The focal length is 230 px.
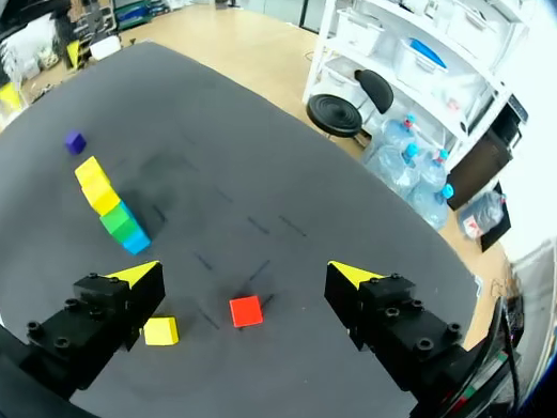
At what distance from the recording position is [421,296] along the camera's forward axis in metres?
0.292

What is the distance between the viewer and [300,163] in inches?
14.23

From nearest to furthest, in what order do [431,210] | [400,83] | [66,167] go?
1. [66,167]
2. [431,210]
3. [400,83]

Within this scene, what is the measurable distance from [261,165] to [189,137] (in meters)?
0.132

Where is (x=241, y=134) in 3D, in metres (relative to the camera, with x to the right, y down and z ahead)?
(-0.063, -0.128, 0.367)

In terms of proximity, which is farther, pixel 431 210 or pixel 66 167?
pixel 431 210

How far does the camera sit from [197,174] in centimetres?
31.5

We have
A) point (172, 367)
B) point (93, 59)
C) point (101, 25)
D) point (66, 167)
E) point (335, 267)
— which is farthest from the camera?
point (93, 59)

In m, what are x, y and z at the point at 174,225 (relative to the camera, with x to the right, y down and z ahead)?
(-0.135, 0.023, 0.275)

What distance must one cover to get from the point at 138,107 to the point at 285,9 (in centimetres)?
346.6

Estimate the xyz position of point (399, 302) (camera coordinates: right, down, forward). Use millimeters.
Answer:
(45, 35, 70)

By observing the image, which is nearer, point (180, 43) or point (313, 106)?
point (313, 106)

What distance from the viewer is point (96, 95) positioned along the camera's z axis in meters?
0.357

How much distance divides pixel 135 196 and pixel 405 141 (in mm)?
1198

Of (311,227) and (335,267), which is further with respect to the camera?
(311,227)

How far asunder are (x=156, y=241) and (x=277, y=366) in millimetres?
218

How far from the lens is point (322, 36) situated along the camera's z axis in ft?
3.616

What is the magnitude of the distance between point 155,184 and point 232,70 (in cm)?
185.4

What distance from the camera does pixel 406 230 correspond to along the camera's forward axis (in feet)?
1.124

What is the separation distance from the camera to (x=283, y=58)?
76.53 inches

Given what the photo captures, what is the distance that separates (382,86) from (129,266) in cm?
117.3

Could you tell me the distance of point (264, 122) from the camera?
39.0 cm

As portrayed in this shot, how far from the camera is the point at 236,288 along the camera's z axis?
0.842ft
